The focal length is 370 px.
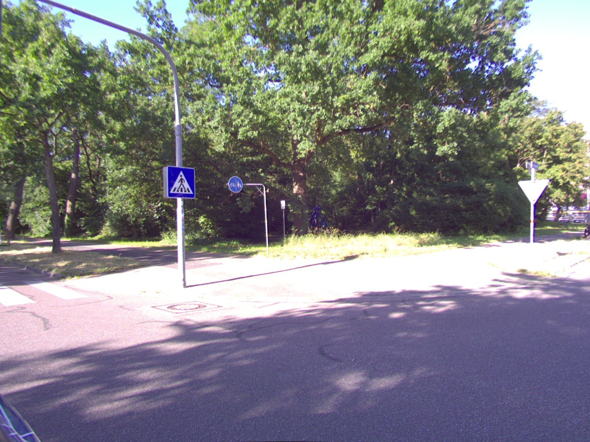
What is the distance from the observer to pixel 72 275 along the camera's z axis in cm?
1128

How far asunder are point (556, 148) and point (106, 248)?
4172 centimetres

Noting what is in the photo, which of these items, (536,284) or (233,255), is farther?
(233,255)

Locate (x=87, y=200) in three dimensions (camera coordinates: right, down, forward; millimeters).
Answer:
(-20123, -1933, 35290)

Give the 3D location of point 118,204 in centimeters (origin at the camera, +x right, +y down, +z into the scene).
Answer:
(-1253, -111, 2584)

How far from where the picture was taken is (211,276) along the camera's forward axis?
34.8 feet

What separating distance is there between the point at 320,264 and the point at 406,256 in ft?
12.5

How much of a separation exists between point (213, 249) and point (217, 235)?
4516 millimetres

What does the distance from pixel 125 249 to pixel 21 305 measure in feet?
48.2

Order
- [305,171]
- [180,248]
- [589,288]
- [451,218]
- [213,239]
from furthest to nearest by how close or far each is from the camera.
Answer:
1. [451,218]
2. [305,171]
3. [213,239]
4. [180,248]
5. [589,288]

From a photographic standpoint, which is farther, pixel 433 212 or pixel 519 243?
pixel 433 212

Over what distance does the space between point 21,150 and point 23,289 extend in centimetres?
2399

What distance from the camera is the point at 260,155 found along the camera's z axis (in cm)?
2332

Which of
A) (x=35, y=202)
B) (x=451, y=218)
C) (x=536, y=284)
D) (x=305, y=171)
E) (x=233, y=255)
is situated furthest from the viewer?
(x=35, y=202)

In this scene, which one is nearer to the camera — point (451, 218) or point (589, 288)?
point (589, 288)

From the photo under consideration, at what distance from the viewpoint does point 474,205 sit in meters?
26.4

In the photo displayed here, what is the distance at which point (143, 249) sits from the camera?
20.4m

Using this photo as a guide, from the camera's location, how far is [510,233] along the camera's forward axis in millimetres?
27194

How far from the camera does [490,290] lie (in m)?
8.46

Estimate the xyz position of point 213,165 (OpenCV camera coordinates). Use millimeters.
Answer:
(-4441, -2919, 20001)

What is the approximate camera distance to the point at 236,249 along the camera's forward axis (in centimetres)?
1925

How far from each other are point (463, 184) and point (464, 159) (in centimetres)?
557

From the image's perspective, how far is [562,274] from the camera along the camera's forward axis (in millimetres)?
10618
